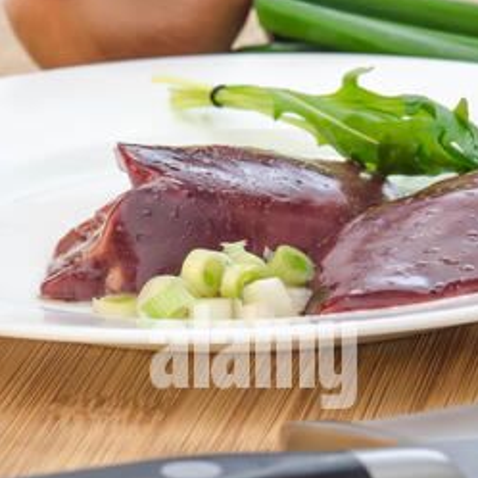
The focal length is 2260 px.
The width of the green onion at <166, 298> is 0.5 in.
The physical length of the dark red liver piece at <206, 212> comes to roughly 3.8 in.
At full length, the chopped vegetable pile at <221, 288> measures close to 2.4 in.
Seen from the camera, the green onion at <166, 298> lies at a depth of 24.1 in.
